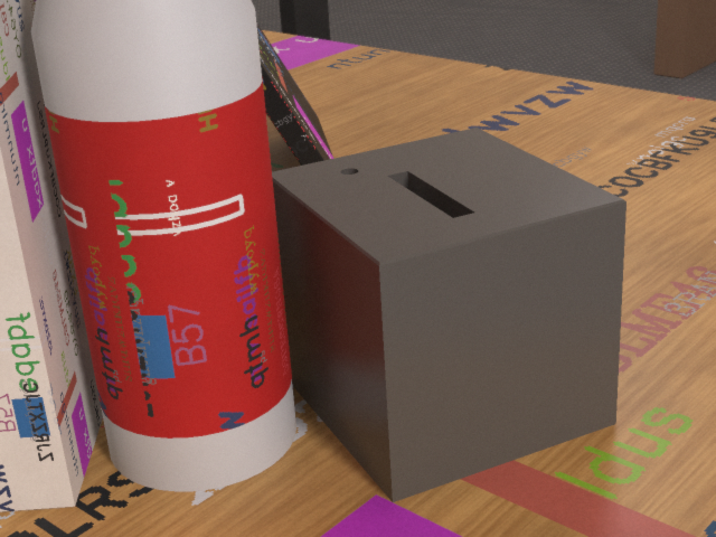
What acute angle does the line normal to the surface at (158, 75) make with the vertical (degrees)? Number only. 90
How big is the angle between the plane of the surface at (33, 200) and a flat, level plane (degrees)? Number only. 90
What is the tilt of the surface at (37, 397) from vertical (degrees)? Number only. 0
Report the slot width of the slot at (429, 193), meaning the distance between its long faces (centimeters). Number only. 0.6
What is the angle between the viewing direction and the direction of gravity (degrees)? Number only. 65
